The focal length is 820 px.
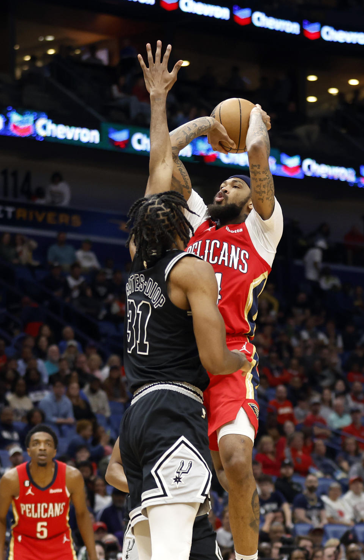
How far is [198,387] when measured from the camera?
12.3 feet

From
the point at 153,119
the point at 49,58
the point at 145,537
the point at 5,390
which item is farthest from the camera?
the point at 49,58

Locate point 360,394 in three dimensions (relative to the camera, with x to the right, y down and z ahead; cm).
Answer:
(335, 214, 1538)

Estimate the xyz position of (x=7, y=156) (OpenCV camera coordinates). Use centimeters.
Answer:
(-384, -272, 1802)

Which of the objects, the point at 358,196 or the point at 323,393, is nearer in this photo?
the point at 323,393

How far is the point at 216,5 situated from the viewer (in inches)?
725

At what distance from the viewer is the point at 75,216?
17656 millimetres

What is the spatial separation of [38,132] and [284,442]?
726 centimetres

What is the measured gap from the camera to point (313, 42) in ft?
66.3

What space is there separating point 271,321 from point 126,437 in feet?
43.7

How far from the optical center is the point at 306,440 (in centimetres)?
1261

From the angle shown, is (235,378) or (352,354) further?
(352,354)

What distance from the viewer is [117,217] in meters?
18.5

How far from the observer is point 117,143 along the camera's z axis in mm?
16062

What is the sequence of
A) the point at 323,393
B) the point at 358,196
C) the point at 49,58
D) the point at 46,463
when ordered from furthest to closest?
the point at 358,196 → the point at 49,58 → the point at 323,393 → the point at 46,463

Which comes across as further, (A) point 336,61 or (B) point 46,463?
(A) point 336,61

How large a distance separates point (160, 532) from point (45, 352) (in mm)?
9268

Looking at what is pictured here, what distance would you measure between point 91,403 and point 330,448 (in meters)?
4.16

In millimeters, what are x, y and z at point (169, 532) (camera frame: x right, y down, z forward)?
(-51, 1042, 3385)

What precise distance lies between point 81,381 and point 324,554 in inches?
174

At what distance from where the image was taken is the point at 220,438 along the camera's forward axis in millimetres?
4453

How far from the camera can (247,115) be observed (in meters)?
5.16

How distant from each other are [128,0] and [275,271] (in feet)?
22.2
